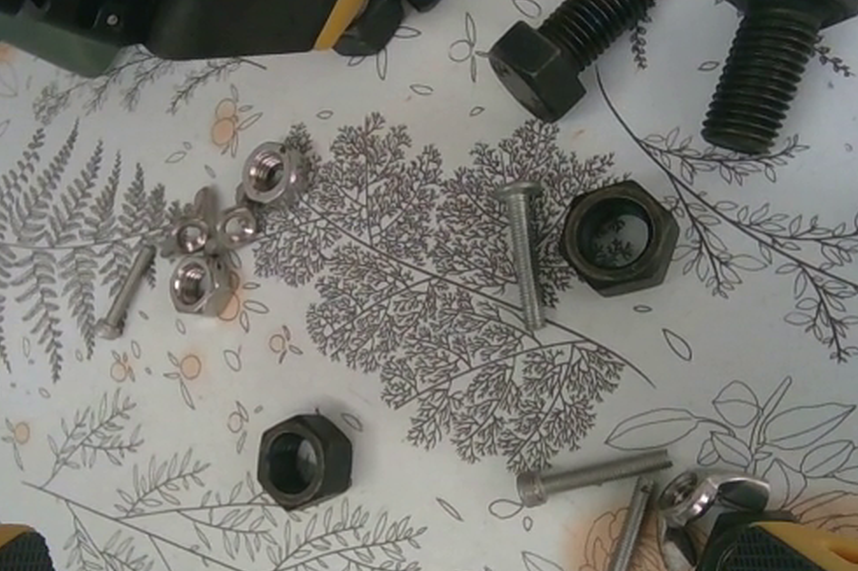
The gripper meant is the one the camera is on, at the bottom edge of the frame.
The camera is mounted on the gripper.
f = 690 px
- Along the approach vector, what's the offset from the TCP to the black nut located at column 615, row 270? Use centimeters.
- 7.2 centimeters
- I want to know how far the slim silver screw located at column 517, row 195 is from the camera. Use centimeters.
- 17.3 centimeters
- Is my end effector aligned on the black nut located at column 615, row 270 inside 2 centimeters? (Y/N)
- N
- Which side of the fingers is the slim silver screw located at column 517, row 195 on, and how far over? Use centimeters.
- right 3.2 centimeters
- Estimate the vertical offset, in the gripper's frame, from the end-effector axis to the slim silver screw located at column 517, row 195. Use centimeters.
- up 2.1 centimeters
